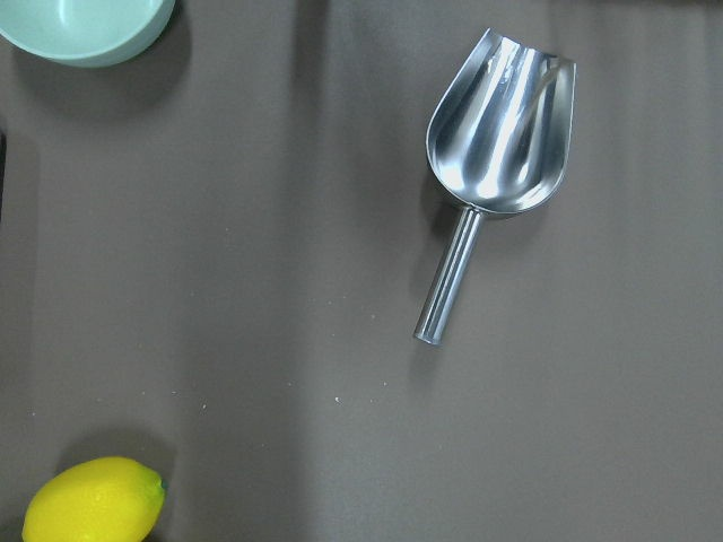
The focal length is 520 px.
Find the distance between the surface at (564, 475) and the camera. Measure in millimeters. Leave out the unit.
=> 385
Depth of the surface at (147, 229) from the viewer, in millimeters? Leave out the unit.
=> 391
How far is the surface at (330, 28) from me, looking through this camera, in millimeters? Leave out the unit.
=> 400
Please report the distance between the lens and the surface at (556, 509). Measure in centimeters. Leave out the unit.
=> 38.4
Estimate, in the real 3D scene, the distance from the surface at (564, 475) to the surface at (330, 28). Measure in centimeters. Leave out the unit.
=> 37.9
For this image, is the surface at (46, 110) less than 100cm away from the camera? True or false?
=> True.
